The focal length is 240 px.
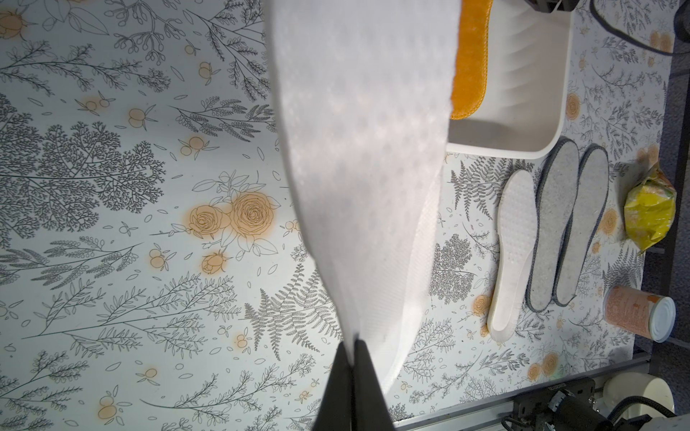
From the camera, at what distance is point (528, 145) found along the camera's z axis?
11.36 inches

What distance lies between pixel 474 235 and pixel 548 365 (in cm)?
28.5

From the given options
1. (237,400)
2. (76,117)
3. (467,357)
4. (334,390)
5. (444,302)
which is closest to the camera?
(334,390)

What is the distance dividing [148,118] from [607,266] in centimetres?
72.4

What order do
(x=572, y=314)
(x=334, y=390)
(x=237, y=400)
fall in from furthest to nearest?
(x=572, y=314) > (x=237, y=400) > (x=334, y=390)

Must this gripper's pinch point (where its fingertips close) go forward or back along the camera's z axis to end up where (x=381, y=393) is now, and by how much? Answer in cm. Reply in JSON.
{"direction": "back", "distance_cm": 2.8}

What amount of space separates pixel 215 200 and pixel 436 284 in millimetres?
282

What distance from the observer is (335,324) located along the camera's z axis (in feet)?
0.926

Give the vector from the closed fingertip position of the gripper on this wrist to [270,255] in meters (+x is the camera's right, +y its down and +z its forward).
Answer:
(-0.081, -0.010, 0.158)

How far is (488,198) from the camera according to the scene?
13.64 inches

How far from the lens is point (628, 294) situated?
0.437 meters

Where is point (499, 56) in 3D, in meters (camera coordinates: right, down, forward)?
(0.205, -0.201, 0.329)

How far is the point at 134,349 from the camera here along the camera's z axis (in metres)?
0.220

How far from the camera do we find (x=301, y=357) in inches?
10.70

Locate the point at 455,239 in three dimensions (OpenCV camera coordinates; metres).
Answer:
(0.146, 0.032, 0.331)

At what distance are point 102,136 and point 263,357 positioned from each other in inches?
9.48

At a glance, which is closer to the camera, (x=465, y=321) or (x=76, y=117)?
(x=76, y=117)

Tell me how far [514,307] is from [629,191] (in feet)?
1.055

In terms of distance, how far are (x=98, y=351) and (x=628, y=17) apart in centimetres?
85.2

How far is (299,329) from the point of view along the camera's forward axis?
0.881ft

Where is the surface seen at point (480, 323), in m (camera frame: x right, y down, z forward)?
(0.195, 0.151, 0.358)

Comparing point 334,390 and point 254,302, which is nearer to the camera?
point 334,390

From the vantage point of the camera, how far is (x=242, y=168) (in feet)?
0.781

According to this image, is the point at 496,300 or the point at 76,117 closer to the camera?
the point at 76,117

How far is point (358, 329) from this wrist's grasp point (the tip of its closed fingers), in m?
0.015

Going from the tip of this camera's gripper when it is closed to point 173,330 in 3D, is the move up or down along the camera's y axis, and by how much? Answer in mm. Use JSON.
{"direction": "down", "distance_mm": 53}

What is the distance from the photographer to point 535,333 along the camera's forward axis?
1.317ft
